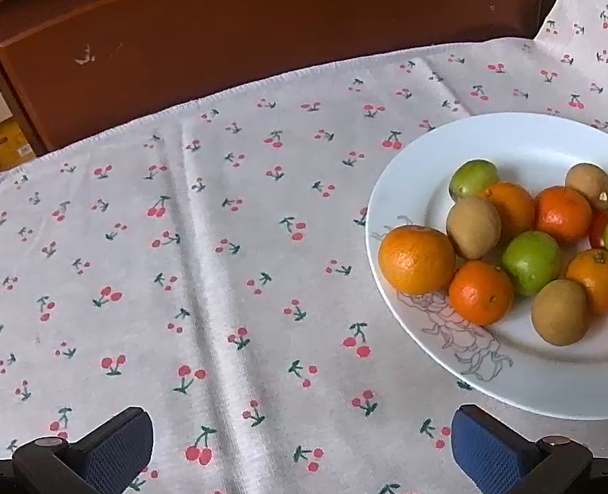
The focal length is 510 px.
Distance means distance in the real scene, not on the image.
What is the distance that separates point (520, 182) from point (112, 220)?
0.25 metres

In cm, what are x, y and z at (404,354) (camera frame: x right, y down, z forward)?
(4.6, 4.9, 22.6)

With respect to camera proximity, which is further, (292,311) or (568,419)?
(292,311)

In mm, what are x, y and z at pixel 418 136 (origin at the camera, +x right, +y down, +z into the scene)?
(74, -72, 323)

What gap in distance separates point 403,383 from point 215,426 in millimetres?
86

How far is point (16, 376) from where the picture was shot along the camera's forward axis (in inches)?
9.57

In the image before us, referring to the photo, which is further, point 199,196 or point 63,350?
point 199,196

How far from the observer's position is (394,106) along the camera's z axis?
0.35m

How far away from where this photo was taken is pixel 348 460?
0.20 m

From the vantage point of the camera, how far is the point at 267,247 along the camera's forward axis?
0.28 m

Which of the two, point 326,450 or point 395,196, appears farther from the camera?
point 395,196

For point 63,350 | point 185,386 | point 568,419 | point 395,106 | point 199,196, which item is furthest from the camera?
point 395,106

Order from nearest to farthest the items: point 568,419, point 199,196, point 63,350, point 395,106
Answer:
1. point 568,419
2. point 63,350
3. point 199,196
4. point 395,106

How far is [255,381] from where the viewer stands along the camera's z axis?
0.23 m

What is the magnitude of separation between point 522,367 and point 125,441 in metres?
0.16

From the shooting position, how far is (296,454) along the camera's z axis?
7.95 inches

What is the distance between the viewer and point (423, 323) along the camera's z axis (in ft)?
0.72

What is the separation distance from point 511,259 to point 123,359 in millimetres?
195

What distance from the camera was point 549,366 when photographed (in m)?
0.20

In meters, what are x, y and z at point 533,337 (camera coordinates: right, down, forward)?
(0.106, 0.040, 0.216)

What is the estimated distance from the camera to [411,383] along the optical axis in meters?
0.21

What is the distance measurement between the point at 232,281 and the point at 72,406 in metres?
0.11

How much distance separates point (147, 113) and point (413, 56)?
0.21 m
